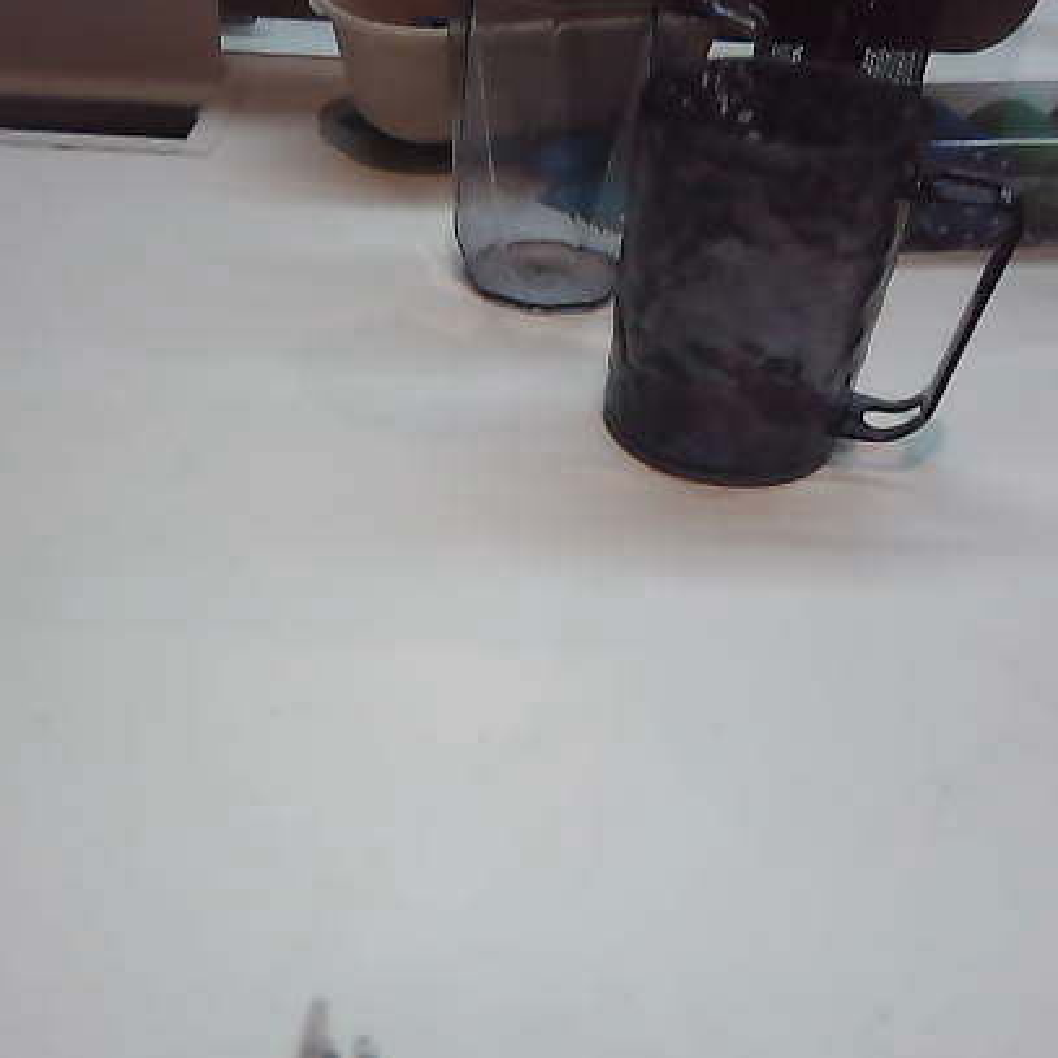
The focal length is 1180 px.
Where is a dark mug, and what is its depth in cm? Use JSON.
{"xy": [781, 175], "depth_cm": 29.0}
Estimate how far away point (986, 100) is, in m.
0.51
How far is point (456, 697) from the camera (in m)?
0.28
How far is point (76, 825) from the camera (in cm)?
24.6
